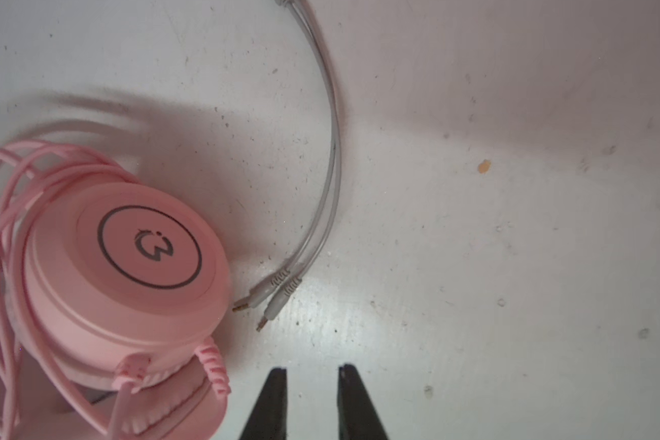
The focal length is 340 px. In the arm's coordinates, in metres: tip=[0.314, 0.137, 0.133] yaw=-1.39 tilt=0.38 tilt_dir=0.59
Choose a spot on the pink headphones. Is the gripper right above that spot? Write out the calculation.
Pink headphones: at (76, 274)
Spot straight below the gripper: (339, 251)
Gap right in the image ~ -0.098 m
Gap up in the image ~ 0.015 m (measured parallel to the ground, though from here the point appears below the landing spot)
Image right, in the arm's axes = (cos(yaw), sin(yaw)) = (cos(-1.39), sin(-1.39)) = (0.180, -0.984)
Image up, in the arm's axes = (-sin(yaw), cos(yaw)) = (0.984, 0.180)
Move = gap right * image right + gap up * image up = -0.098 * (0.180, -0.984) + 0.015 * (0.984, 0.180) = (-0.003, 0.099) m
Goal = tip + move = (0.314, 0.137) + (-0.003, 0.099) = (0.311, 0.236) m
Length of the move = sqrt((-0.003)**2 + 0.099**2) = 0.099 m
Lined up (within 0.02 m)? 0.099 >= 0.02, so no
